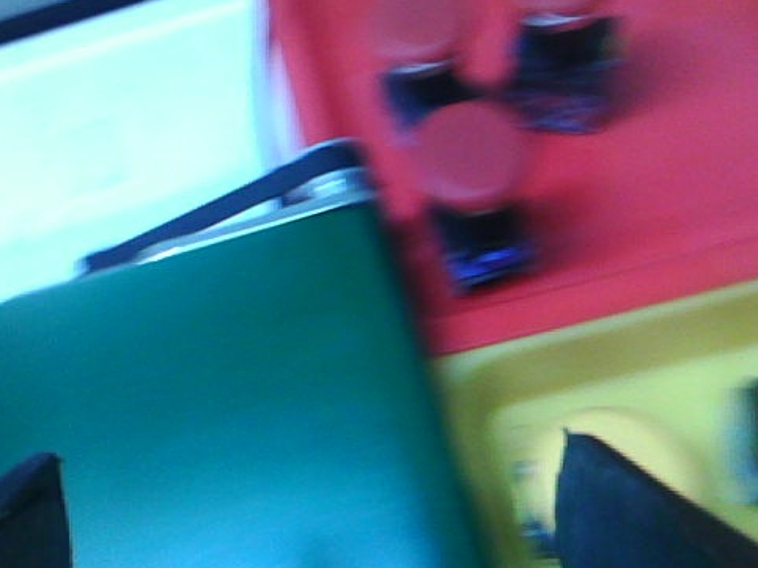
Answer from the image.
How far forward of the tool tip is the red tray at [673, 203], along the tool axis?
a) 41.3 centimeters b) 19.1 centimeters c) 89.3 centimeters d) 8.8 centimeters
b)
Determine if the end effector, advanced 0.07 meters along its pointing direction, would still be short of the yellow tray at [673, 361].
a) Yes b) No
a)
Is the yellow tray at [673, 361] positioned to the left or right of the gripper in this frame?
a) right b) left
a)
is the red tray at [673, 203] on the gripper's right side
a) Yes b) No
a)
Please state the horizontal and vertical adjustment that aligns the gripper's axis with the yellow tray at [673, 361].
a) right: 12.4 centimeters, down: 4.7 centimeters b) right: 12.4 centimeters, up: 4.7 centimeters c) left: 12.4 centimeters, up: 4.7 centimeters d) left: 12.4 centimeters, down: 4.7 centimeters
a)
